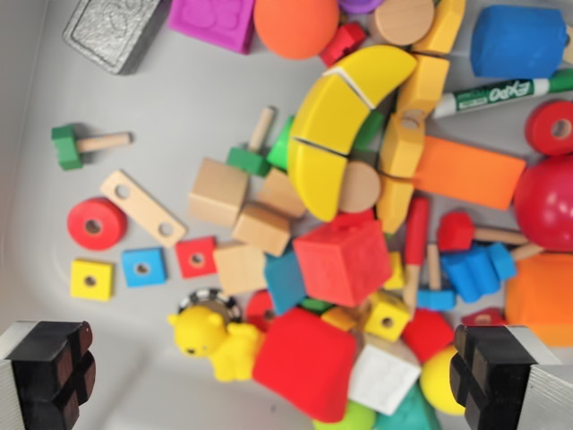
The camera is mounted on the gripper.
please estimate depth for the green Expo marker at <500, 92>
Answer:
The depth is 38.3 cm.
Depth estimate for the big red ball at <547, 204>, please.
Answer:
That's 36.5 cm.
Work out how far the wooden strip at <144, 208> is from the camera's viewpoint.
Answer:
41.3 cm or so.
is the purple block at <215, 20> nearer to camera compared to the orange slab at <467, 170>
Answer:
Yes.
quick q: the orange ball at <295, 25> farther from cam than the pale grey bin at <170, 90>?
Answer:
No.
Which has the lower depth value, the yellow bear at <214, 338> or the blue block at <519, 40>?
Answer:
The blue block, by the look of it.
